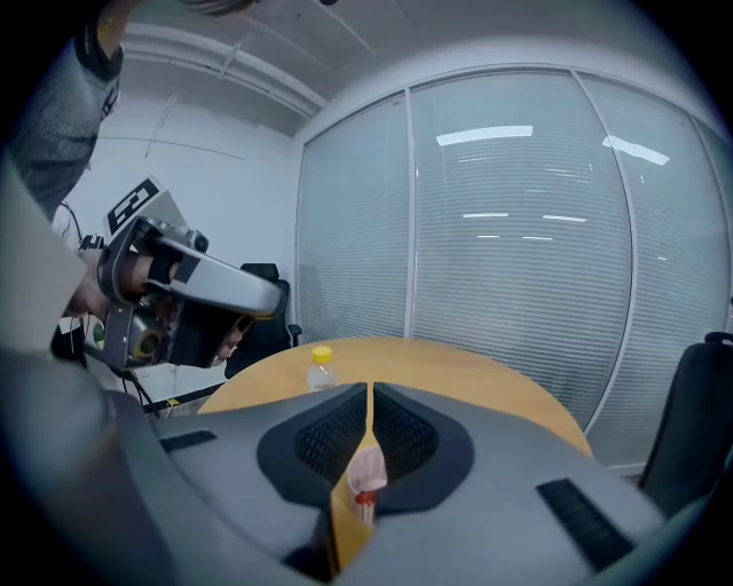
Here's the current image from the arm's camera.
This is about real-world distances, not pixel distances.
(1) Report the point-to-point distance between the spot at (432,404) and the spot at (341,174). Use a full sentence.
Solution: The real-world distance between the spot at (432,404) and the spot at (341,174) is approximately 1.42 metres.
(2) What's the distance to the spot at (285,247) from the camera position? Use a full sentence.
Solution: From the viewpoint of this photo, the spot at (285,247) is 1.55 metres away.
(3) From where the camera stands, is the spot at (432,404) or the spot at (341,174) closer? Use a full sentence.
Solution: Depth-wise, of the spot at (432,404) and the spot at (341,174), the nearer is the spot at (432,404).
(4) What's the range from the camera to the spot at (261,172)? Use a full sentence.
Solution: Looking through the camera, the spot at (261,172) is about 1.31 metres away.
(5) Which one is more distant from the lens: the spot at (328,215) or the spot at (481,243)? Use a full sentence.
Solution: From the camera's viewpoint, the farther of the spot at (328,215) and the spot at (481,243) is the spot at (328,215).
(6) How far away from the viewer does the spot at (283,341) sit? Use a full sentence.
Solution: Along the camera's viewing axis, the spot at (283,341) is 1.43 metres out.
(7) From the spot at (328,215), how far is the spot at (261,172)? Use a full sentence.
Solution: The direct distance between the spot at (328,215) and the spot at (261,172) works out to 0.93 metres.
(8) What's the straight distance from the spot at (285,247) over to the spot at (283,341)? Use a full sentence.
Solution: As the crow flies, the spot at (285,247) to the spot at (283,341) is 0.88 metres.
